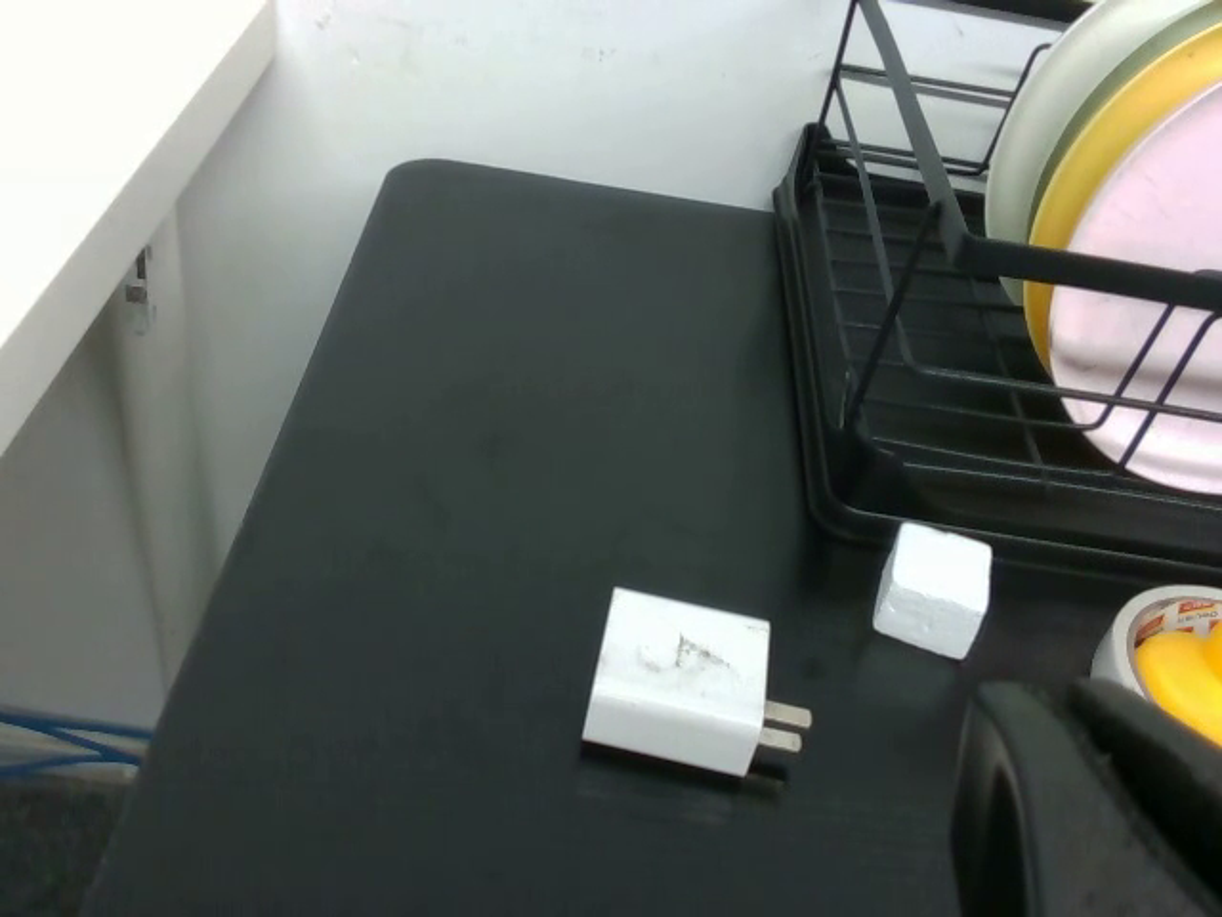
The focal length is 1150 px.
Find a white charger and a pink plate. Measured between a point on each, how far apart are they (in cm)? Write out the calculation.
White charger: pixel (680, 684), depth: about 35.2 cm
Pink plate: pixel (1142, 230), depth: about 46.2 cm
Gap across the image: about 25.0 cm
Depth gap = 46.2 - 35.2 = 11.0 cm
Distance = sqrt(gap across the image^2 + depth gap^2) = sqrt(25.0^2 + 11.0^2) = 27.3 cm
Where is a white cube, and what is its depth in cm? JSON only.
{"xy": [930, 591], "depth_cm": 41.0}
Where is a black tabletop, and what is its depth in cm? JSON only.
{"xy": [497, 459], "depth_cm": 47.2}
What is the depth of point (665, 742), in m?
0.35
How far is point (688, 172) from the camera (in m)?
0.71
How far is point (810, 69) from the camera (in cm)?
67.4
